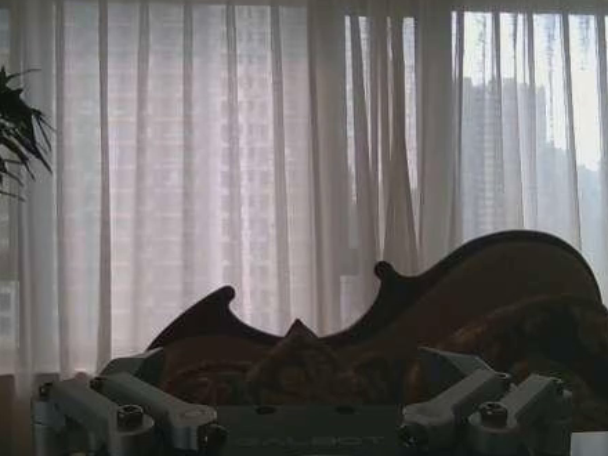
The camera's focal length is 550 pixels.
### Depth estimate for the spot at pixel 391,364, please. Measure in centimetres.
173.8 cm

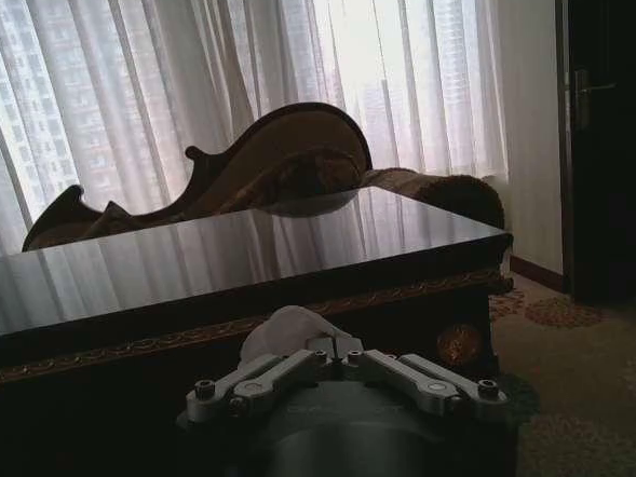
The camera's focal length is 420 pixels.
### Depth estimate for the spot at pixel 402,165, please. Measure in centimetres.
265.3 cm

